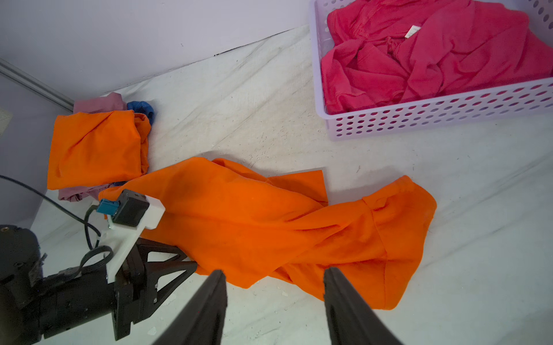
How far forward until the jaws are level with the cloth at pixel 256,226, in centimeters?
Roughly 17.1 cm ahead of the tips.
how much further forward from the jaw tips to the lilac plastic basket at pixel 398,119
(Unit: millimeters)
Around 211 mm forward.
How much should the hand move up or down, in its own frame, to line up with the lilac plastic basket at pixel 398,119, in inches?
You'd move 1.0 in up.
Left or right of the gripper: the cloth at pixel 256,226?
Easy: left.
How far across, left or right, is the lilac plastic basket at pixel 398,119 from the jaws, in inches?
Probably 6.8 in right.
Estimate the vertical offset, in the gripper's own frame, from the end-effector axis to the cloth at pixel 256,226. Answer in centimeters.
The gripper should go 12.4 cm down.
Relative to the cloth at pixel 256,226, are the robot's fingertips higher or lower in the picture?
The robot's fingertips are lower in the picture.
